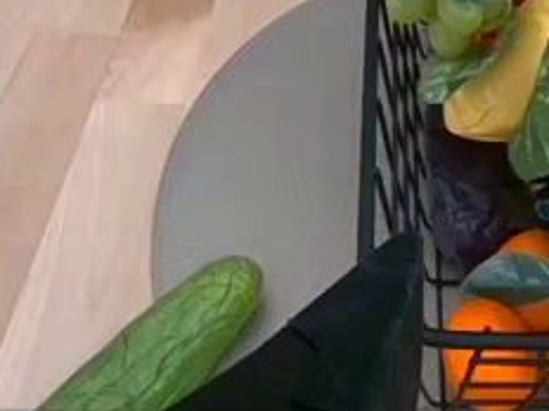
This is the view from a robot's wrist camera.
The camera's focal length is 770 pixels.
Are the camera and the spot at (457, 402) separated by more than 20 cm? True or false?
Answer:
True.
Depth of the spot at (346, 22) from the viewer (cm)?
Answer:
46.9 cm.
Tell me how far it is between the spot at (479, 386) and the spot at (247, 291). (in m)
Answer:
0.107 m.
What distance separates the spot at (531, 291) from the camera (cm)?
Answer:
31.0 cm.
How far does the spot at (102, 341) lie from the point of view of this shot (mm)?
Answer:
367 mm.
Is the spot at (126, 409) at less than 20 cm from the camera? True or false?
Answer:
False.
